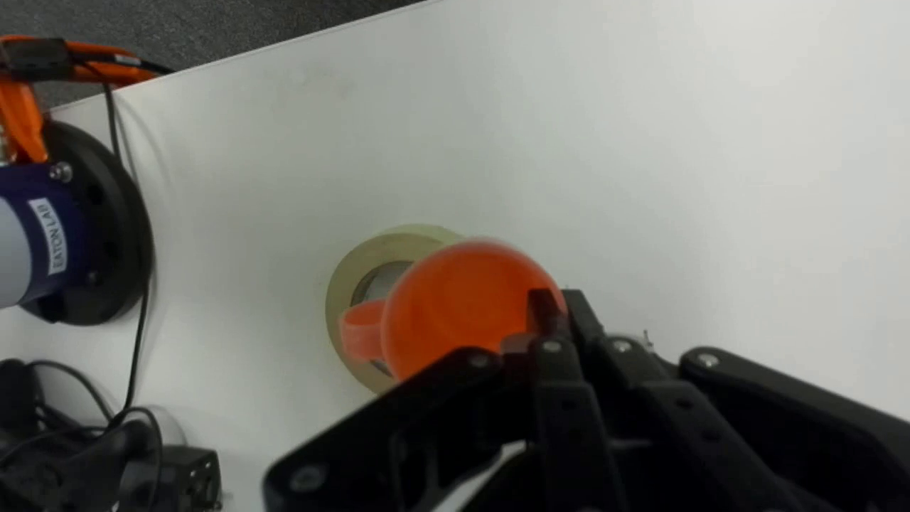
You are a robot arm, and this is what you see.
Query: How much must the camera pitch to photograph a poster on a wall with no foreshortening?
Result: 69°.
